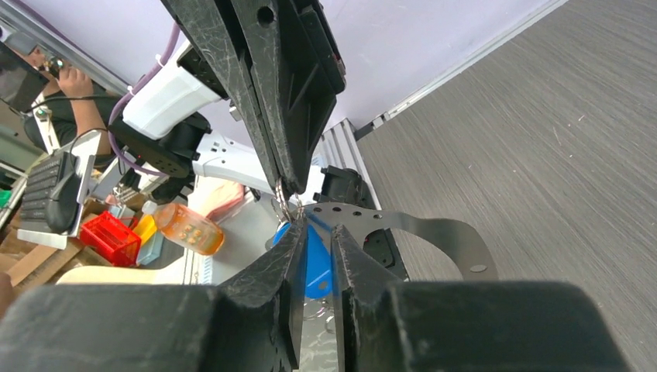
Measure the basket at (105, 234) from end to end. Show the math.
Actual span ≈ 49.7 cm
Edges: (88, 221), (136, 257)
Apparent span = √((136 − 88)² + (257 − 221)²) = 60 px
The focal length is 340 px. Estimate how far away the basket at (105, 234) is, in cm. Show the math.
Distance from the camera = focal length × actual span ÷ apparent span = 340 × 49.7 ÷ 60 = 281.6 cm
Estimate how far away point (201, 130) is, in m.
0.496
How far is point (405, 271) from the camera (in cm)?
53.6
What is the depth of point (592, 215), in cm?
42.2
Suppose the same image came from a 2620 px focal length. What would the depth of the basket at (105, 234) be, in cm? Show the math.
Distance from the camera = focal length × actual span ÷ apparent span = 2620 × 49.7 ÷ 60 = 2170.2 cm
